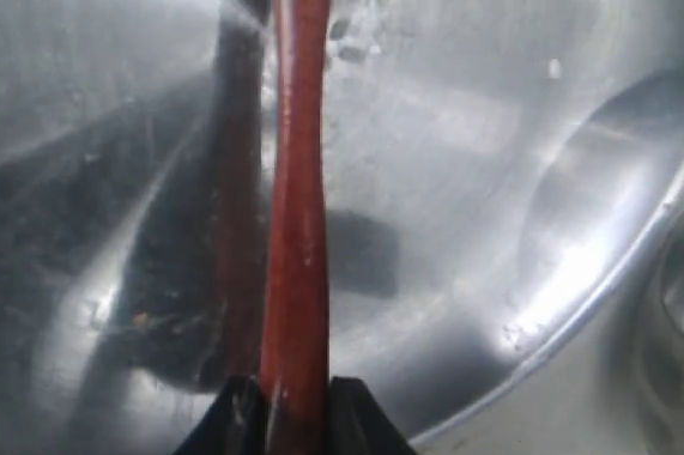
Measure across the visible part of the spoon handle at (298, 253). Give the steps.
Physical span: about 1.0 cm
Edges: (270, 253), (326, 254)
Apparent span = sqrt((326 - 270)^2 + (254 - 253)^2) = 56 px
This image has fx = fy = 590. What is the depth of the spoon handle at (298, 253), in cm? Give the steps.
Depth = focal length * physical span / apparent span = 590 * 1.0 / 56 = 10.5 cm
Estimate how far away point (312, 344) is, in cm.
10.5
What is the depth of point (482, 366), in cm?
15.0
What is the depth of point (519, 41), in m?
0.126
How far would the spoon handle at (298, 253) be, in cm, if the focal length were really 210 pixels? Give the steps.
Depth = focal length * physical span / apparent span = 210 * 1.0 / 56 = 3.8 cm
